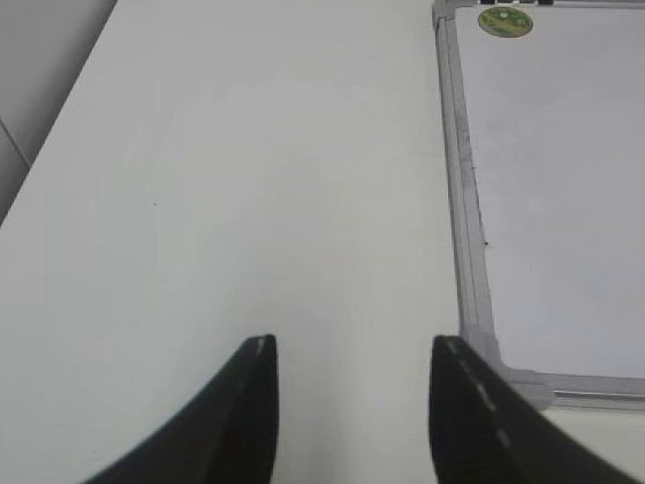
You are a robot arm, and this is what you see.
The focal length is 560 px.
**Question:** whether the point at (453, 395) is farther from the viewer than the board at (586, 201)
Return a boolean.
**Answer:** false

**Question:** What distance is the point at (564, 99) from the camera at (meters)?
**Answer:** Its depth is about 0.507m.

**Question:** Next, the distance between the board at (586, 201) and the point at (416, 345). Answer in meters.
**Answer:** roughly 0.184m

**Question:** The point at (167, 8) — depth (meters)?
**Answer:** Maybe 0.631m.

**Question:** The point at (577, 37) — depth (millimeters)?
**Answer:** Looks like 563mm.

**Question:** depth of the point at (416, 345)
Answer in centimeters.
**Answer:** That's 37.3cm.

